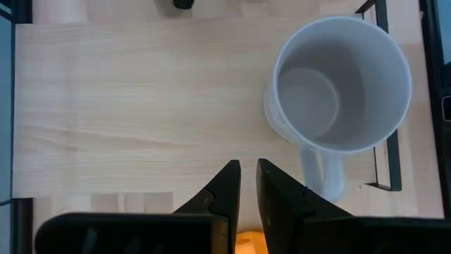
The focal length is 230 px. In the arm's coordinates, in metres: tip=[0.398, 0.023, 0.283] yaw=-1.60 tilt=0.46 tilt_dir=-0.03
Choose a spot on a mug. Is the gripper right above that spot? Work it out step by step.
Mug: pixel (337, 96)
Spot straight below the gripper: (237, 161)
Error right in the image ≈ 0.107 m
Error up in the image ≈ 0.069 m
Image right, in the arm's axes = (cos(yaw), sin(yaw)) = (cos(-1.60), sin(-1.60)) = (-0.029, -1.000)
Image up, in the arm's axes = (-sin(yaw), cos(yaw)) = (1.000, -0.029)
Move = error right × image right + error up × image up = 0.107 × (-0.029, -1.000) + 0.069 × (1.000, -0.029) = (0.066, -0.109) m
Target = tip + move = (0.398, 0.023) + (0.066, -0.109) = (0.464, -0.086) m
Length of the move = √(0.066² + (-0.109)²) = 0.127 m
Lined up (within 0.02 m)? 0.127 ≥ 0.02, so no
